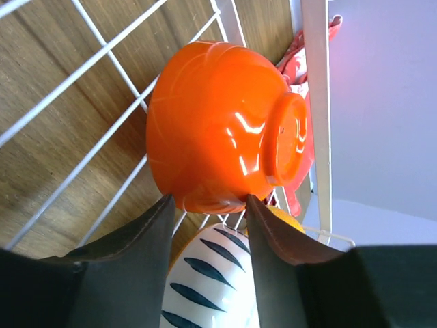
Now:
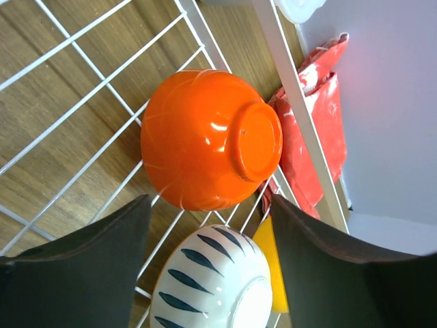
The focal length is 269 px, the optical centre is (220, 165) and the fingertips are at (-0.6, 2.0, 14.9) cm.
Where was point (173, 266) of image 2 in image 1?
[177, 280]
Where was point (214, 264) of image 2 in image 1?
[225, 276]
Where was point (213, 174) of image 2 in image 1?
[240, 177]
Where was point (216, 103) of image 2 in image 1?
[247, 91]
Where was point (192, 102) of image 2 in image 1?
[220, 86]
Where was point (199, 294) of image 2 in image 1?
[210, 312]
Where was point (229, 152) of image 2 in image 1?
[264, 152]
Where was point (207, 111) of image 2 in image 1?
[236, 100]
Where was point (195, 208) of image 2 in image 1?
[199, 211]
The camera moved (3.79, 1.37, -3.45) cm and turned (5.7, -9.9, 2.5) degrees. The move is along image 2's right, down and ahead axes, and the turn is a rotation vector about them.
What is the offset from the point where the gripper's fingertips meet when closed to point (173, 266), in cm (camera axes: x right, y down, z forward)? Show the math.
Same point in image 1: (177, 280)
Lens distortion: small
With the camera's turn undone = (177, 280) rotated by (-5.7, 9.9, -2.5) degrees = (229, 313)
Parallax in x = 229 − 173 = 56 px
Pixels from centre = 229 − 220 = 9 px
Depth = (focal length × move right − pixels from centre × move ahead) / parallax = (269 × 3.79 − 9 × (-3.45)) / 56 = (1019.51 − (-31.05)) / 56 = 1050.56 / 56 = 18.8 cm
Right of the camera = (x − centre x) × depth / focal length = (173 − 220) × 18.8 / 269 = -3.3 cm
Down from the camera = (y − centre y) × depth / focal length = (266 − 165) × 18.8 / 269 = 7.1 cm
Offset = (right, down, depth) − fingertips = (-3.3, 7.1, 18.8) − (-0.6, 2.0, 14.9) = (-2.7, 5.1, 3.9) cm
Between the fingers? no
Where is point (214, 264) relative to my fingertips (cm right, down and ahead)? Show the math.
Same point in image 1: (225, 276)
Lens distortion: small
With the camera's turn undone = (225, 276) rotated by (-5.7, 9.9, -2.5) degrees = (279, 310)
Parallax in x = 279 − 214 = 65 px
Pixels from centre = 279 − 220 = 59 px
Depth = (focal length × move right − pixels from centre × move ahead) / parallax = (269 × 3.79 − 59 × (-3.45)) / 65 = (1019.51 − (-203.55)) / 65 = 1223.06 / 65 = 18.8 cm
Right of the camera = (x − centre x) × depth / focal length = (214 − 220) × 18.8 / 269 = -0.4 cm
Down from the camera = (y − centre y) × depth / focal length = (264 − 165) × 18.8 / 269 = 6.9 cm
Offset = (right, down, depth) − fingertips = (-0.4, 6.9, 18.8) − (-0.6, 2.0, 14.9) = (0.2, 4.9, 3.9) cm
Between the fingers? no
